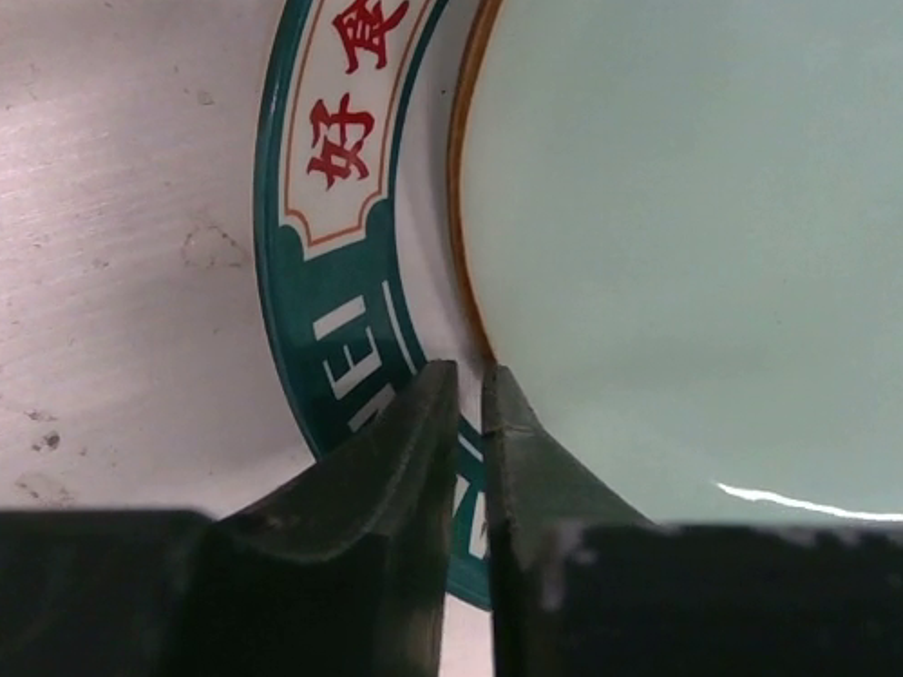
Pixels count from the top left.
[request] Which half of the picture would contain the light green plate at <865, 114>, right or left, after a flip that keeps the left and right edges where they are?
[A] right [B] left
[reply] [A] right
[request] If this photo were rotated 180 degrees, would the light green plate at <865, 114> end up right of centre?
[A] no [B] yes
[reply] [A] no
